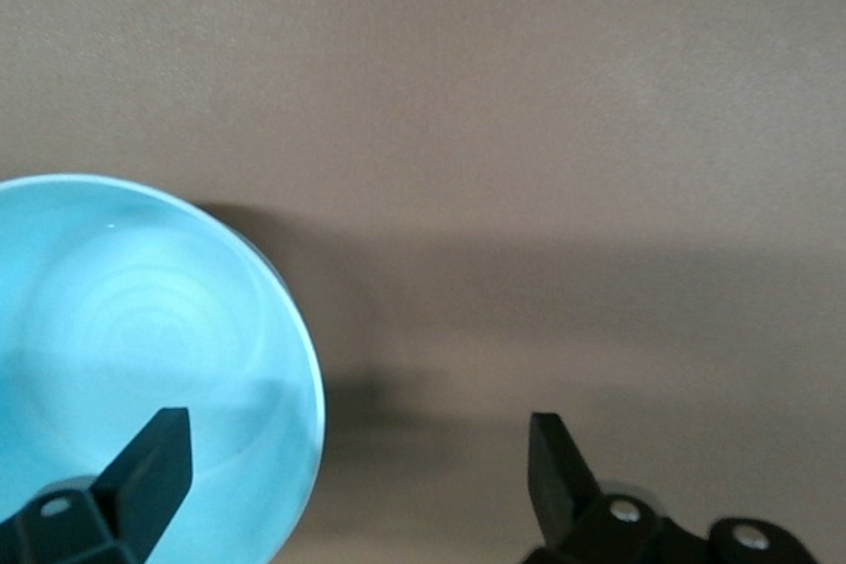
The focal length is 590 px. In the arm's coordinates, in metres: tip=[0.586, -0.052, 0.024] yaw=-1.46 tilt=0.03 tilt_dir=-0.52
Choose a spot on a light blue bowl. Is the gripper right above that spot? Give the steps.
Light blue bowl: at (86, 302)
Going straight down, the gripper lands at: (367, 389)
Gap right in the picture: about -0.088 m
Gap up in the picture: about 0.030 m
Picture right, in the arm's axes = (cos(yaw), sin(yaw)) = (cos(-1.46), sin(-1.46)) = (0.111, -0.994)
Picture up, in the arm's axes = (-sin(yaw), cos(yaw)) = (0.994, 0.111)
Move = gap right * picture right + gap up * picture up = -0.088 * (0.111, -0.994) + 0.030 * (0.994, 0.111) = (0.020, 0.091) m
Target = tip + move = (0.586, -0.052) + (0.020, 0.091) = (0.606, 0.039) m
Distance to move = sqrt(0.020^2 + 0.091^2) = 0.093 m
Lined up (within 0.02 m)? 0.093 >= 0.02, so no
